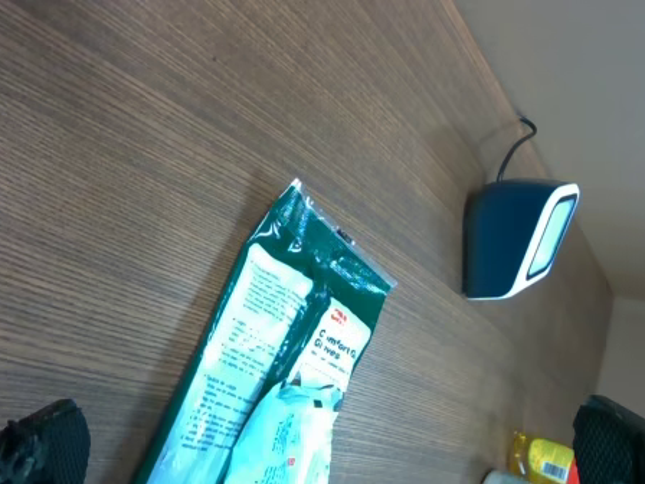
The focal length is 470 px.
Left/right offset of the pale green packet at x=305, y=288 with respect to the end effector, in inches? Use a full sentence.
The horizontal offset in the image from the tool tip to the pale green packet at x=305, y=288 is 0.6 inches to the left.

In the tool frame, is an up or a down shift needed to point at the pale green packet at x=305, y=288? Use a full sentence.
For pointing at the pale green packet at x=305, y=288, the required vertical shift in the gripper frame is down.

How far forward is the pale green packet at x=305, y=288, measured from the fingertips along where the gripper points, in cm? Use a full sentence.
Projected onto the approach axis, the distance from the fingertips to the pale green packet at x=305, y=288 comes to 18.6 centimeters.

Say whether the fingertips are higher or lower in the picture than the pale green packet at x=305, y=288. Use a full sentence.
In the picture, the fingertips appear lower than the pale green packet at x=305, y=288.

